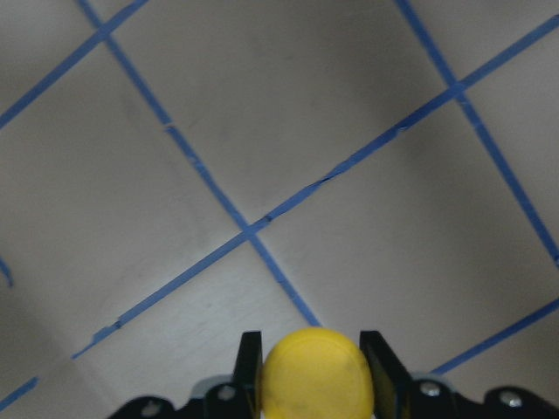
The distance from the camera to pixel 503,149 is 38.7 cm.
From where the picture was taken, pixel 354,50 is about 37.3 cm away.
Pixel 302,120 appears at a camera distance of 38.9 cm.
